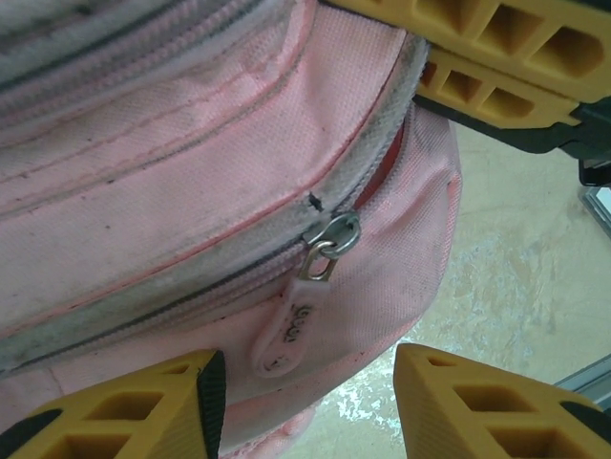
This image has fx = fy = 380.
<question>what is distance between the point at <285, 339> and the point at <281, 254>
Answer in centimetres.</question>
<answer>2.7 centimetres</answer>
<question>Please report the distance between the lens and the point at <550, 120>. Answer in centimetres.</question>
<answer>8.1 centimetres</answer>
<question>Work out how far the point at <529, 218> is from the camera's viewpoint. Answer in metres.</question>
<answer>0.305 metres</answer>
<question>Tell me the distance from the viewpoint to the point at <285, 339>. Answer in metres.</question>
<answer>0.094 metres</answer>
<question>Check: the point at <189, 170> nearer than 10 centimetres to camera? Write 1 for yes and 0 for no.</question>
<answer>1</answer>
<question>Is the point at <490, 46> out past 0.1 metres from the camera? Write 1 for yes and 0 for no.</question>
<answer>0</answer>
